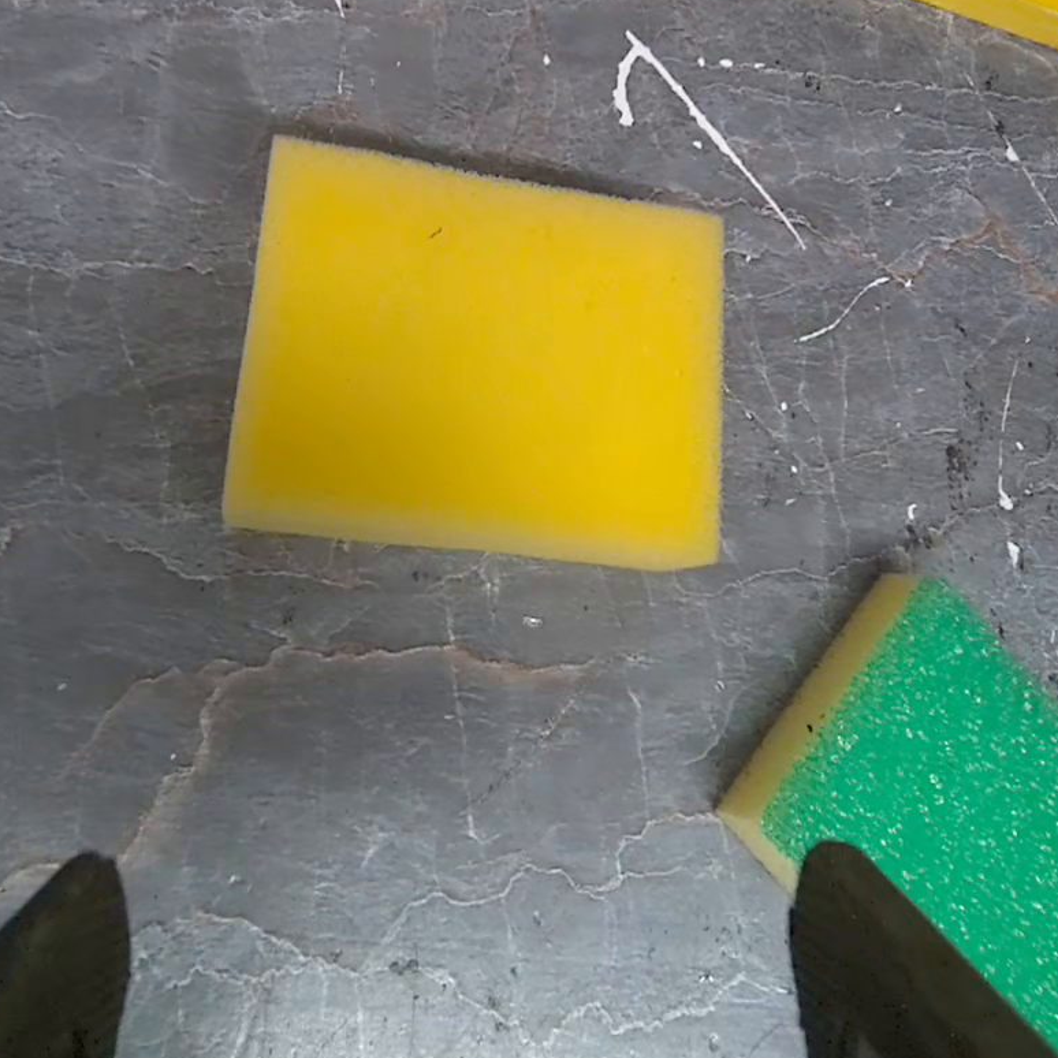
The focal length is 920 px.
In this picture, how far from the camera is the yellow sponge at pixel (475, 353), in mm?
181 millimeters from the camera.
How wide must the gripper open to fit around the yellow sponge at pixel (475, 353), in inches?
It's about 3.8 inches across.
